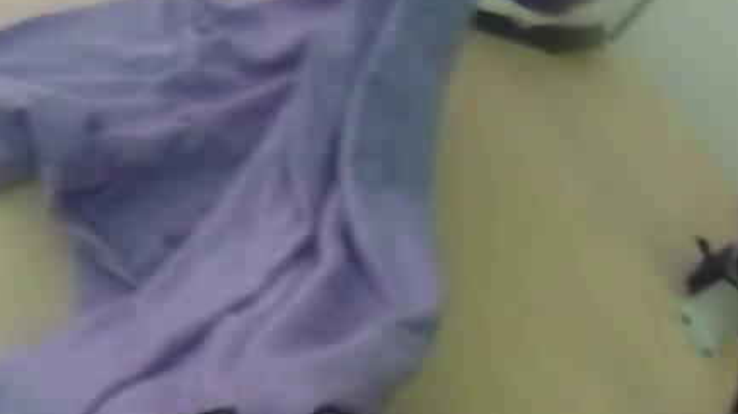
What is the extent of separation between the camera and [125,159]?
0.925 feet

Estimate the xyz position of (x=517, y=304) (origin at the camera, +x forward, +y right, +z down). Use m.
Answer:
(0.383, 0.101, 0.063)

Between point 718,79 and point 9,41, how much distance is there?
1362mm

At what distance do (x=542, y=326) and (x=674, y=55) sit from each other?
3.956ft

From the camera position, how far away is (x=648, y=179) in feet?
1.813

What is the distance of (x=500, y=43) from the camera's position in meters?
0.554

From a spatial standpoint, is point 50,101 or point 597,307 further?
point 597,307

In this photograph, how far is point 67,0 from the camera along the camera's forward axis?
1.172 ft

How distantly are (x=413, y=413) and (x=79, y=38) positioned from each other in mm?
311

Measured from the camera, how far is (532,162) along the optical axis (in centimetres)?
47.1

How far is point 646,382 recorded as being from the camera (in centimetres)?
40.5

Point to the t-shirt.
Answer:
(213, 215)

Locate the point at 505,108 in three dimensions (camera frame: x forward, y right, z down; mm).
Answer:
(496, 119, -86)

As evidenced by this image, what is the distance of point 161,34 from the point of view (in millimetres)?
368

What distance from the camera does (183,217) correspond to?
293 millimetres

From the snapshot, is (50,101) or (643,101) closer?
(50,101)

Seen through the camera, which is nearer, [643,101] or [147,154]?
[147,154]

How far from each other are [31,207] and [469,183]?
291 mm
